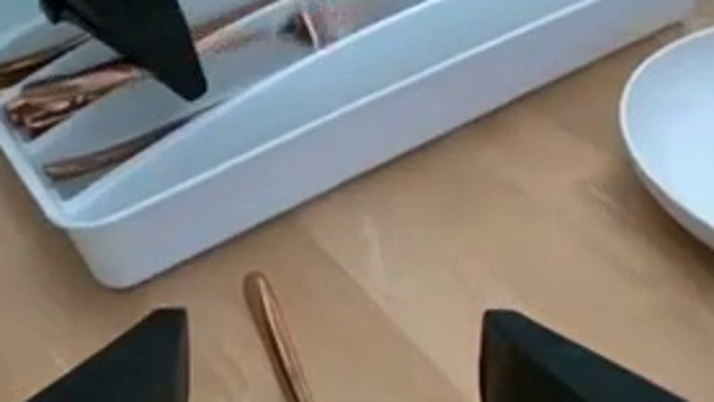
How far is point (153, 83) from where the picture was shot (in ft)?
1.386

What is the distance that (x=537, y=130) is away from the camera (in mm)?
421

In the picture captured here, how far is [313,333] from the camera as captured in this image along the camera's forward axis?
32.6 centimetres

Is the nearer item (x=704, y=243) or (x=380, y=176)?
(x=704, y=243)

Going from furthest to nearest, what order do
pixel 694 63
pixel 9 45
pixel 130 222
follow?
pixel 9 45, pixel 694 63, pixel 130 222

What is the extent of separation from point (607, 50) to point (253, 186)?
0.216m

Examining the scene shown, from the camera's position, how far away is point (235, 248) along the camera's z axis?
366 millimetres

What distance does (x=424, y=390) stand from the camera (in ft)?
0.993

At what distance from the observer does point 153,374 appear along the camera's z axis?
80 millimetres

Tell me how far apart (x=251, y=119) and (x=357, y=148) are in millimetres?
53

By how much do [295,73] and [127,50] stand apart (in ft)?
0.266

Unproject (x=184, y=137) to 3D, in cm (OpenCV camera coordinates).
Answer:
(-8.1, -2.9, 38.0)

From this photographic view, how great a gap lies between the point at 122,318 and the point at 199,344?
0.123 ft

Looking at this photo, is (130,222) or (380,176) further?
(380,176)

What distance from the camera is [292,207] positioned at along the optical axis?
1.242 ft

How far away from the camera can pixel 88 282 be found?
0.353 m

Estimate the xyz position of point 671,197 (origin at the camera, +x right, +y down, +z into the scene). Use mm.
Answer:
(118, -2, 334)

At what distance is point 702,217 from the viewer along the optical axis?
324 millimetres

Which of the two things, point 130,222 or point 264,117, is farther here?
point 264,117

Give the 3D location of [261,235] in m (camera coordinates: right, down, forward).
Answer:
(-0.044, 0.016, 0.371)

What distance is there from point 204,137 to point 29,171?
0.082 m

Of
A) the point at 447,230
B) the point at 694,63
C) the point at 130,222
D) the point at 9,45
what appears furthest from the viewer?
the point at 9,45

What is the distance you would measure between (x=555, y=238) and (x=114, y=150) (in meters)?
0.214
